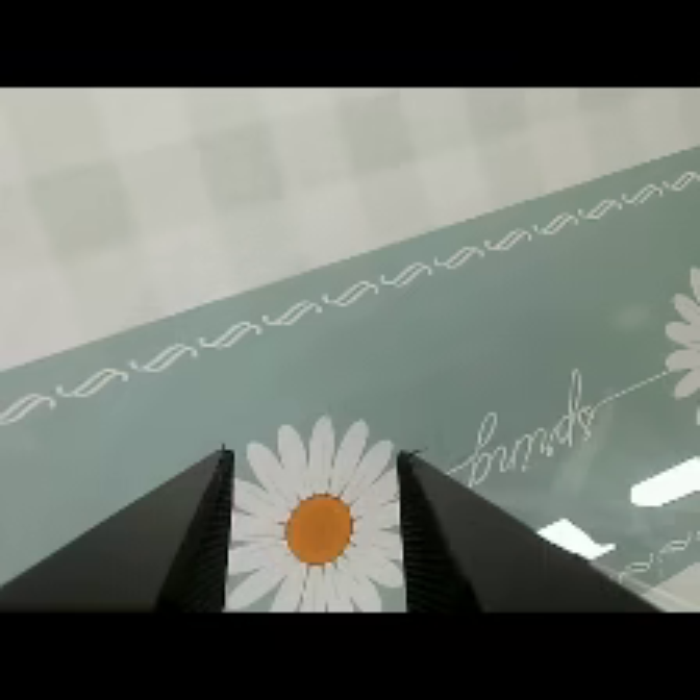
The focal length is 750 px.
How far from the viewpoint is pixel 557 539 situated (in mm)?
451

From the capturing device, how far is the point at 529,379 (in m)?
0.436

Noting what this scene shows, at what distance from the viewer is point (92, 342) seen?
1.133ft

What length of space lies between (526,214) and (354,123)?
0.115 metres

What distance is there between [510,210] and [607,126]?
0.286 ft

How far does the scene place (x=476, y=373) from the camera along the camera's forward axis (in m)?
0.423

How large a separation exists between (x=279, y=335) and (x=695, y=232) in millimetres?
286

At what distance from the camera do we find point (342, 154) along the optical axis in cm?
38.7

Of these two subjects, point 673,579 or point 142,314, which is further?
point 673,579

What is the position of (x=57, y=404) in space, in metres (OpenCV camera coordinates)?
(-0.122, 0.019, 0.341)

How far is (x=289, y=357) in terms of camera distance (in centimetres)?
38.1

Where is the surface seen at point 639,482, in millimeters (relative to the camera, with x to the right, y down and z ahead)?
(197, 76, 471)

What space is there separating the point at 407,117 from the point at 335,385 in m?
0.148

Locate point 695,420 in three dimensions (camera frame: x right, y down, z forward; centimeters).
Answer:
(23.9, 3.8, 48.6)

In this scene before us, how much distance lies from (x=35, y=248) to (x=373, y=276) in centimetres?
16.6

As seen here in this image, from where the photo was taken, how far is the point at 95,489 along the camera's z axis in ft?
1.145

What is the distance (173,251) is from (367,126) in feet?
0.401

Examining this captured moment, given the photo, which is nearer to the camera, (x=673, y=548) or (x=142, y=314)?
(x=142, y=314)

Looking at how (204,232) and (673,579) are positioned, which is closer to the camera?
(204,232)

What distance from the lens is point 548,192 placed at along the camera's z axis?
0.436 meters

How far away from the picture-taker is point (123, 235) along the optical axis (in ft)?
1.142
